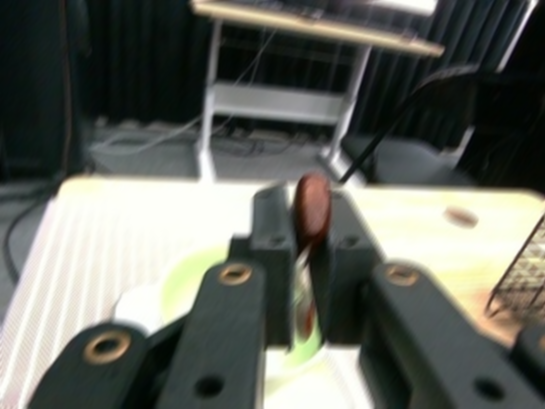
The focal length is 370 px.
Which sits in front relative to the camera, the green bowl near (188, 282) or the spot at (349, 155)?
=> the green bowl near (188, 282)
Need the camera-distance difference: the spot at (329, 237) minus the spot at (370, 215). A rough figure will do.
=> -17 in
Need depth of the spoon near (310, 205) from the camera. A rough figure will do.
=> 3 in
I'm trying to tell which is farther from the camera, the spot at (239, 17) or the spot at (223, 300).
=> the spot at (239, 17)
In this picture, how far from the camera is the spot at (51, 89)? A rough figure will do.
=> 51 in
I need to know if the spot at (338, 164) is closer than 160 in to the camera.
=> yes
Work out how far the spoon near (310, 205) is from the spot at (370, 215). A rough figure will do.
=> 17 in
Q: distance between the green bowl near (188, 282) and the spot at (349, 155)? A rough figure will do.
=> 39 in
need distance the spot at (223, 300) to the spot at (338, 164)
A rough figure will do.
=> 82 in
